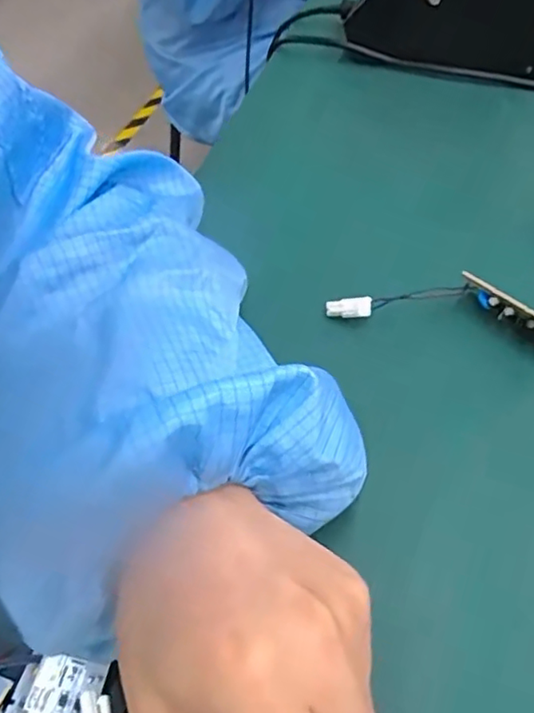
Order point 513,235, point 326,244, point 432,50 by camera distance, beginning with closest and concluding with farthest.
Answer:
point 432,50
point 513,235
point 326,244

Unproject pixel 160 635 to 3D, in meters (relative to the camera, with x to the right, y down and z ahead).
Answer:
(-0.031, 0.083, 0.178)

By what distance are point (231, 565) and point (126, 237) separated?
16.8 cm

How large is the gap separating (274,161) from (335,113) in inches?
4.87

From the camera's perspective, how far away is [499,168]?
0.553 m

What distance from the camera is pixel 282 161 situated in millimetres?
698

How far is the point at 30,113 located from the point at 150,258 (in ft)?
0.320

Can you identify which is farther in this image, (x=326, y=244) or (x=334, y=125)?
(x=326, y=244)

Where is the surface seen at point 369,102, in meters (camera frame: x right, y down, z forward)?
(0.099, -0.240, 0.567)

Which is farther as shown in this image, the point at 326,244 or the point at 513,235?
the point at 326,244

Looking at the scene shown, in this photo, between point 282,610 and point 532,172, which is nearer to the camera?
point 282,610

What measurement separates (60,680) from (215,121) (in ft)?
3.346

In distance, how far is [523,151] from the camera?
0.536 metres

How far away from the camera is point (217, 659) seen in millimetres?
161

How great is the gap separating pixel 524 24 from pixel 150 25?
0.747 metres

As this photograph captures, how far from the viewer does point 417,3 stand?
0.511 m

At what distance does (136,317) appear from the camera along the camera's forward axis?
10.15 inches

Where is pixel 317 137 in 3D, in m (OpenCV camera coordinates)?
(0.056, -0.233, 0.642)

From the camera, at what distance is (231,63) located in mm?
987

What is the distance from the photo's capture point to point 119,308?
0.852ft

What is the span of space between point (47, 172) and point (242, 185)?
0.449 m

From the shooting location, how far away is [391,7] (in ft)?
1.722

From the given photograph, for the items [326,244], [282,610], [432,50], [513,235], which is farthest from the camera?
[326,244]
